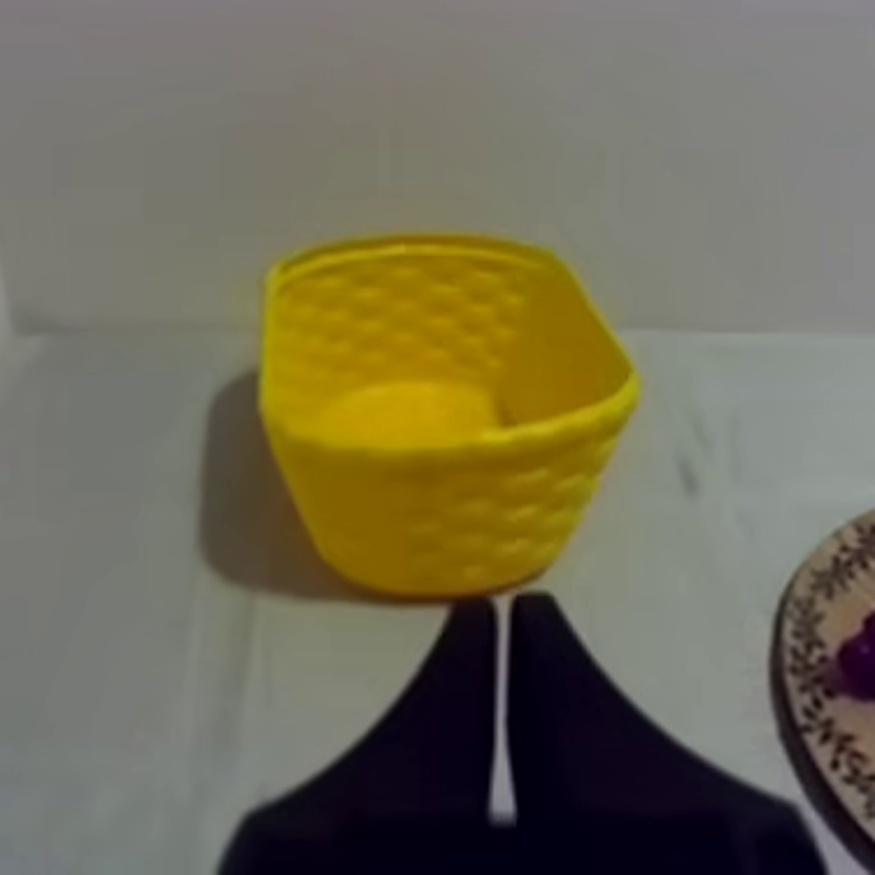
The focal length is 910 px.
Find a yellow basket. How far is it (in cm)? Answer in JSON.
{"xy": [450, 378], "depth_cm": 63.8}
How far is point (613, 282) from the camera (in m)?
0.713
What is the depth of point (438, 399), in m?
0.628
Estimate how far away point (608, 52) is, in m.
0.610
